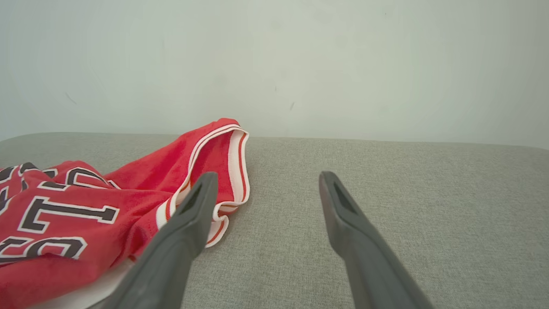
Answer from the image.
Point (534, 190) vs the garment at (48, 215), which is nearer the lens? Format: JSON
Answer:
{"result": "garment at (48, 215)"}
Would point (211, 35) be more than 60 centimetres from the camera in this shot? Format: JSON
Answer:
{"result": false}
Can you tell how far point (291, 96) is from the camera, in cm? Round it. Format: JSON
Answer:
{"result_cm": 50}
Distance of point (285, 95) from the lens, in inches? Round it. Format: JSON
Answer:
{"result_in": 20}
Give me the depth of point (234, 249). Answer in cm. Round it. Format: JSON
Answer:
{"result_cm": 21}
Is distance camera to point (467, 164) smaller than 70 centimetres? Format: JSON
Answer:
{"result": true}
